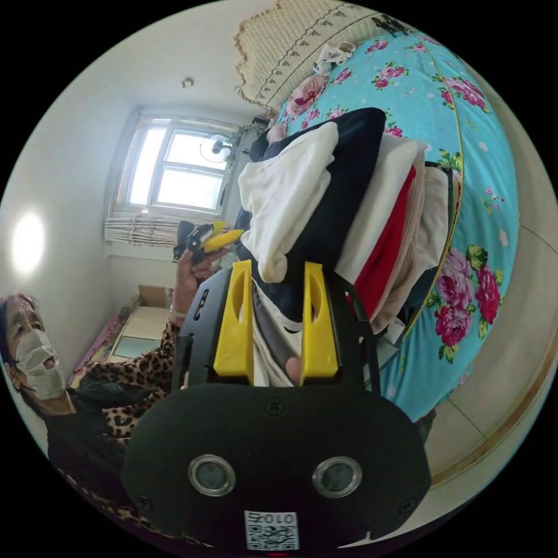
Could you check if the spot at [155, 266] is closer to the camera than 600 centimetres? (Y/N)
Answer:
Y
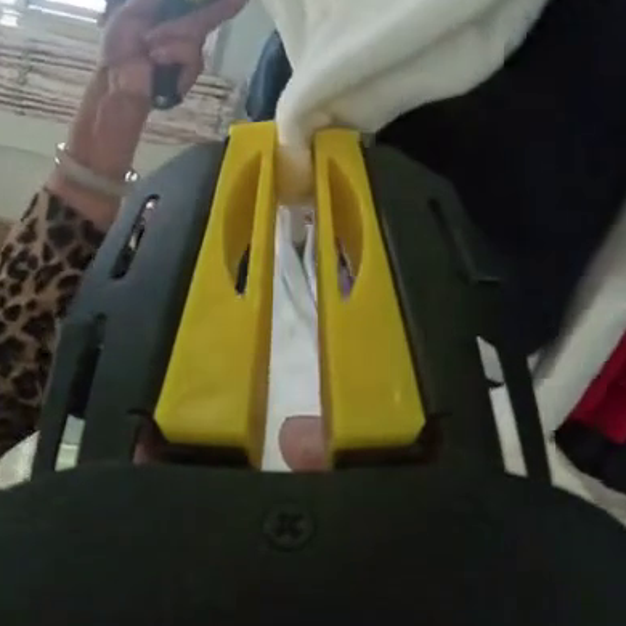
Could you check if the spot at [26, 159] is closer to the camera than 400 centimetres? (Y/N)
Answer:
Y
